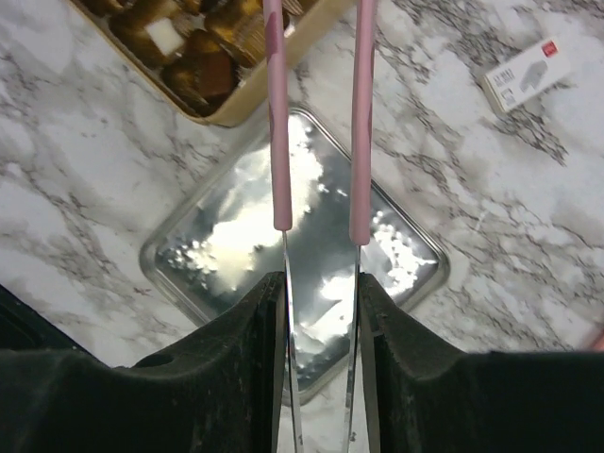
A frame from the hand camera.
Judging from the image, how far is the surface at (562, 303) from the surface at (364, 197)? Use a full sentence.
distance from the surface at (562, 303) to the surface at (364, 197) is roughly 27.7 centimetres
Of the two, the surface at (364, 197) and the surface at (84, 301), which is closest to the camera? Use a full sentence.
The nearer to the camera, of the surface at (364, 197) and the surface at (84, 301), is the surface at (364, 197).
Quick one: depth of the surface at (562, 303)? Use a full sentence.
The depth at the surface at (562, 303) is 31.3 centimetres.
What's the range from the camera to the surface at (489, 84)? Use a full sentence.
The surface at (489, 84) appears at a camera distance of 27.8 centimetres.
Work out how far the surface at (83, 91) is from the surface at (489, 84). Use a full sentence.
The Euclidean distance from the surface at (83, 91) to the surface at (489, 84) measures 30.3 centimetres.
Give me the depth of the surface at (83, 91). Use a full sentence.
The camera sees the surface at (83, 91) at a depth of 32.8 centimetres.
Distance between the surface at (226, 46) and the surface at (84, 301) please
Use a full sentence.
The surface at (84, 301) lies at a distance from the surface at (226, 46) of about 24.1 centimetres.
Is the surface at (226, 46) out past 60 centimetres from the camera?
no
